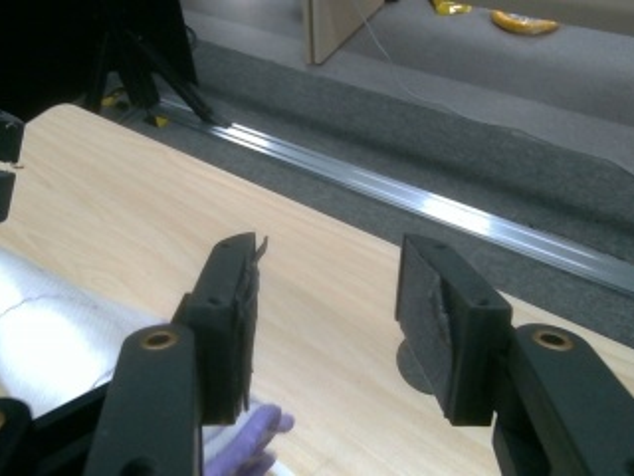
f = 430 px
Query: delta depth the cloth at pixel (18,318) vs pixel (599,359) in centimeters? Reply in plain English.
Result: The gap is 6.8cm.
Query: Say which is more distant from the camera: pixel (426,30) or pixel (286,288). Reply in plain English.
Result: Pixel (426,30) is farther.
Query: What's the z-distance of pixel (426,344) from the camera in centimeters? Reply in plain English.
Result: Its depth is about 9.0cm.
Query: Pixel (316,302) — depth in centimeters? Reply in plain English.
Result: That's 36.1cm.
